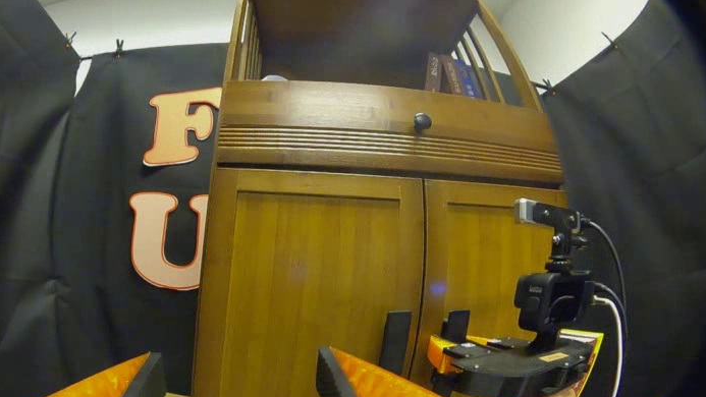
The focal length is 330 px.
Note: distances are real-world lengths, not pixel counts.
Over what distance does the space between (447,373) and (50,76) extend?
1.257 m

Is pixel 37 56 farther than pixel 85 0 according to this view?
No

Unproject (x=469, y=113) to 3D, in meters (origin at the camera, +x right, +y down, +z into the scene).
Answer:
(0.201, -0.152, 0.500)

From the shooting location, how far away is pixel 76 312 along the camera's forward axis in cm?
63.6

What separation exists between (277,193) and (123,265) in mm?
713

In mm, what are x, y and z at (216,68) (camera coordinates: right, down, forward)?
(-442, -528, 988)

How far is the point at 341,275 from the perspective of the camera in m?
0.404

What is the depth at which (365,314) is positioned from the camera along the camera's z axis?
1.311 ft

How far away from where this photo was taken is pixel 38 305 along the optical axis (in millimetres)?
521

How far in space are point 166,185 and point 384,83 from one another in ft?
2.471

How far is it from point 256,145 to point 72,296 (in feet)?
2.650

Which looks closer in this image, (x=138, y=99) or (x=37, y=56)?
(x=37, y=56)

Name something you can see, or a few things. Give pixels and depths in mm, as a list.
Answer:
- shoe cabinet [376,142]: 452 mm

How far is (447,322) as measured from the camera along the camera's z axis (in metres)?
0.393

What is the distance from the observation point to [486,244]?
0.437m

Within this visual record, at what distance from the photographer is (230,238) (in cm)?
38.1

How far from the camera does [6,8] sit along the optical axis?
0.313m

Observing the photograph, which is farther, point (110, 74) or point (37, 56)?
point (110, 74)
